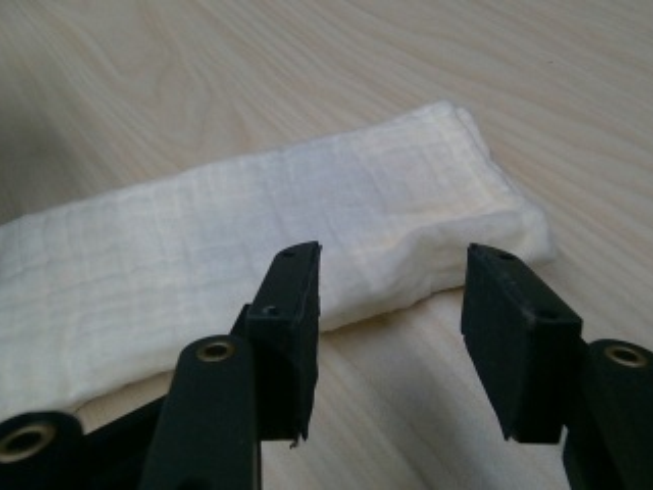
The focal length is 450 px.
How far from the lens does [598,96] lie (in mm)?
188

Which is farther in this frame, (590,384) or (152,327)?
(152,327)

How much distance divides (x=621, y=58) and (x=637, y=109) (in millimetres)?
36

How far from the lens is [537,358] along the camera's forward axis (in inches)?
2.62

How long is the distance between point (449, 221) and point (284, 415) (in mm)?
84

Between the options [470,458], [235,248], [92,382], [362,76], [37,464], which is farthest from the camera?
[362,76]

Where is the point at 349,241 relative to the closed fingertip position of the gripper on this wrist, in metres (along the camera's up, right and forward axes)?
(0.007, -0.007, 0.035)

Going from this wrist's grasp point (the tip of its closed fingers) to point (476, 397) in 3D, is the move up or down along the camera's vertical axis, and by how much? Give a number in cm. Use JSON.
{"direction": "down", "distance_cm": 3.8}

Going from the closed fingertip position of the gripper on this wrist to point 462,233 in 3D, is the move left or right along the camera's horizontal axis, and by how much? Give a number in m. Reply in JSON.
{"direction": "right", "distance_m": 0.026}

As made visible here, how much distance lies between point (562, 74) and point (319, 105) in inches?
4.42

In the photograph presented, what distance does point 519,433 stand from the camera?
0.07 meters

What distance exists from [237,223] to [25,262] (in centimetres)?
7.8

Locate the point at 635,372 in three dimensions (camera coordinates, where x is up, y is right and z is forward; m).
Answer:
(-0.018, 0.043, 0.059)

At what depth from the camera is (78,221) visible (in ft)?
0.57

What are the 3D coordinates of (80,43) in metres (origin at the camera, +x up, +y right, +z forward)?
(0.107, -0.131, 0.241)

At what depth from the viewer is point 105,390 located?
0.14 meters

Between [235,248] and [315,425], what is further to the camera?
[235,248]

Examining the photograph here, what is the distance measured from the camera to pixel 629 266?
0.14 meters

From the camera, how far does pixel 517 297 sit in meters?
0.07

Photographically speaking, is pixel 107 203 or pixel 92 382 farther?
pixel 107 203

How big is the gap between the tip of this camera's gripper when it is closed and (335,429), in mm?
49

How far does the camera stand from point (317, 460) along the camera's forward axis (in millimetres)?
121

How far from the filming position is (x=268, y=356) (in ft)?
0.23

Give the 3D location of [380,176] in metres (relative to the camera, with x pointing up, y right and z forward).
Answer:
(0.025, 0.020, 0.164)

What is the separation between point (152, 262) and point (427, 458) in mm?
112

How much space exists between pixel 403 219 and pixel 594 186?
77 mm

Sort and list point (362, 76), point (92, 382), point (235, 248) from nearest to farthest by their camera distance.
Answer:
point (92, 382)
point (235, 248)
point (362, 76)
